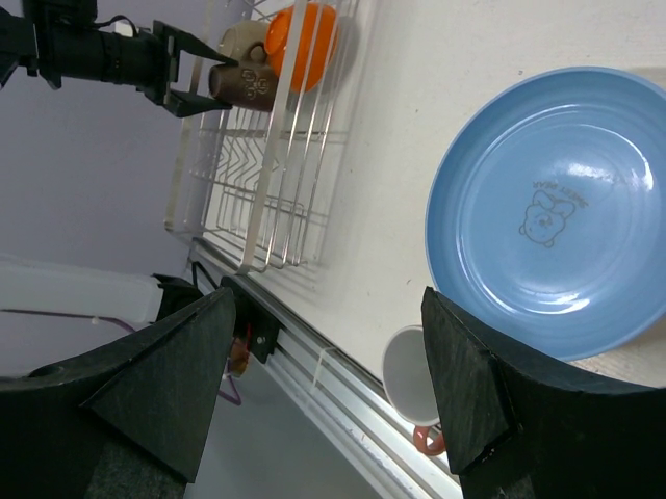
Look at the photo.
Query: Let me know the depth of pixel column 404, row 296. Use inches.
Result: I'd estimate 16.4 inches.
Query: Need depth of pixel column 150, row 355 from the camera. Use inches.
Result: Approximately 3.4 inches.
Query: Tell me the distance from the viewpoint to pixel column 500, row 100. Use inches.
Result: Pixel column 500, row 100 sits about 12.3 inches away.
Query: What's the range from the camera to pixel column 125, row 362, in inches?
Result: It's about 3.1 inches away.
